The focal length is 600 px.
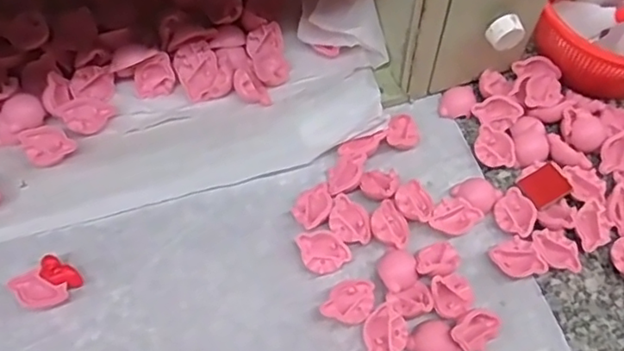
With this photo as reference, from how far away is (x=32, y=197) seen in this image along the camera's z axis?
16.84 inches

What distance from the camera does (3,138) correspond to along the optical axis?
44.5cm

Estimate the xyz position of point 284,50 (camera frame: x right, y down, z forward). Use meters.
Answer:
(-0.021, -0.100, 0.475)

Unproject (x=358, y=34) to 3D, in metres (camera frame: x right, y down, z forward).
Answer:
(0.036, -0.109, 0.456)

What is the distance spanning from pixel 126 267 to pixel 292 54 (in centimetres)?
20.3

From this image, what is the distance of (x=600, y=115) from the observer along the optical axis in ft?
1.505

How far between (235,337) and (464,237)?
17.4 centimetres

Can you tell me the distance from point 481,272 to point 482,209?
0.148ft

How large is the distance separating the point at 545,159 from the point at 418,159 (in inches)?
3.75

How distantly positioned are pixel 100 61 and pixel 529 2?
31.5 centimetres

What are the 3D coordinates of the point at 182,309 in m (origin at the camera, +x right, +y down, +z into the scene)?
(-0.085, 0.088, 0.401)

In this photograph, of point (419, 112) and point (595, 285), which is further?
point (419, 112)

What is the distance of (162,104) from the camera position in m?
0.461

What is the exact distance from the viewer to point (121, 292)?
0.409 metres

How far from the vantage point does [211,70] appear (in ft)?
1.503

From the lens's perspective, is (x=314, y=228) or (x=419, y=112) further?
(x=419, y=112)

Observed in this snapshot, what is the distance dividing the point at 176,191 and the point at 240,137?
0.062 metres

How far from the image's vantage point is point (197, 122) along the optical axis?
451 millimetres

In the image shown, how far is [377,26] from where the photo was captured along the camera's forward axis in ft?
1.529

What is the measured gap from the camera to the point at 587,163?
1.424 feet

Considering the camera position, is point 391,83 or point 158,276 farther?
point 391,83
